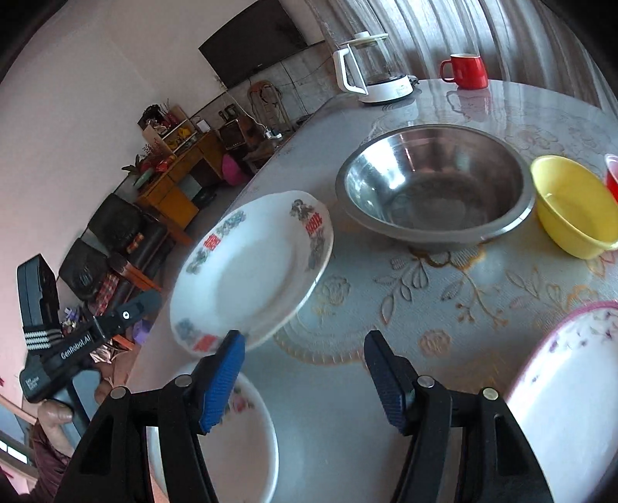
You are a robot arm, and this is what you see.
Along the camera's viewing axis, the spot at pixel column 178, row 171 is 2134 millimetres out.
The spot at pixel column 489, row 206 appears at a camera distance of 154 millimetres.
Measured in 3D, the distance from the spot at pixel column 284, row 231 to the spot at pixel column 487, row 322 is 206 millimetres.
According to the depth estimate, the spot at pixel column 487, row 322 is 121 millimetres from the camera.
